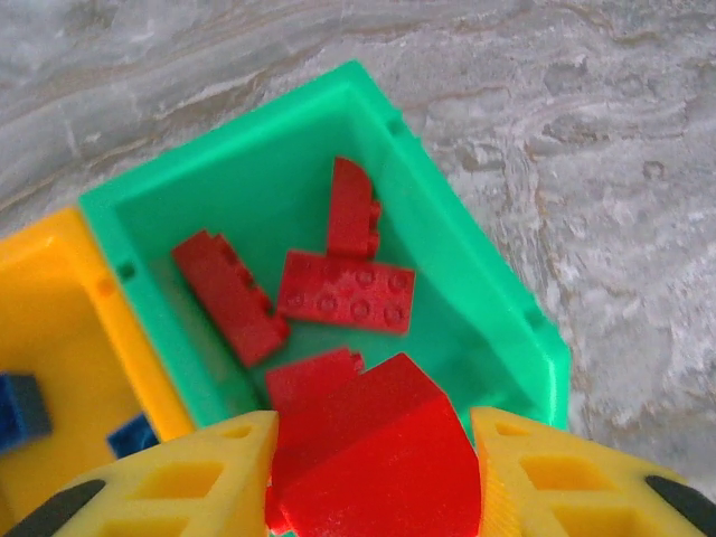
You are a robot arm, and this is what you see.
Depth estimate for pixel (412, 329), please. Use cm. ~22.6 cm
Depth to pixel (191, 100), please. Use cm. ~25.5 cm
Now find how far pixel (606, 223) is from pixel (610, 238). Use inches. ~0.4 in
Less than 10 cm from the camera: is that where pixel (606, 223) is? no
